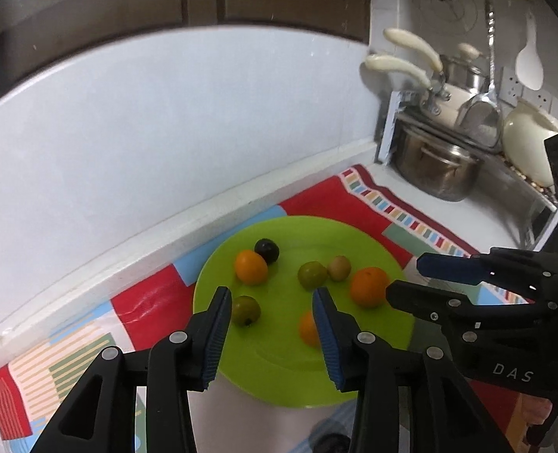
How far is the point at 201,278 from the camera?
22.9 cm

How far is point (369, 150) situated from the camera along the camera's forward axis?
43.7 centimetres

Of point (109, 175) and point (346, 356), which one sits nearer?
point (346, 356)

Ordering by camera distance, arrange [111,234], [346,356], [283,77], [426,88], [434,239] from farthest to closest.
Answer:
[426,88]
[434,239]
[283,77]
[111,234]
[346,356]

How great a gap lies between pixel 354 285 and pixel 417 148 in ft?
1.026

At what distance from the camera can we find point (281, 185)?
0.318 m

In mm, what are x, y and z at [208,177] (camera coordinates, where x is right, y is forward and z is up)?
(-77, 249, 53)

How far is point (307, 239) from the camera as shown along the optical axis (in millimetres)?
285

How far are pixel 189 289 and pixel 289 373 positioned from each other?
0.133m

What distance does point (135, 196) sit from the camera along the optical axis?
19.7cm

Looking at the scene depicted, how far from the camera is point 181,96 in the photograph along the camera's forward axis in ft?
0.582

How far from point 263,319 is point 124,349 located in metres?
0.149

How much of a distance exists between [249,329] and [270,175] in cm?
19.6

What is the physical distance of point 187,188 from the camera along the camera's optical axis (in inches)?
9.34

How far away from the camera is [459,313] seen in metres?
0.083

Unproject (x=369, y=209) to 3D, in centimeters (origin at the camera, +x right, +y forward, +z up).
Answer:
(14.1, 35.0, 2.7)

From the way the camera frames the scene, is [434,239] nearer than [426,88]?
Yes

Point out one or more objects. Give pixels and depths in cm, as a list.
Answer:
- cloth (372,202): 36.3 cm
- steel pot (438,167): 35.4 cm
- dark plum (267,251): 25.2 cm
- lime green plate (360,241): 27.6 cm
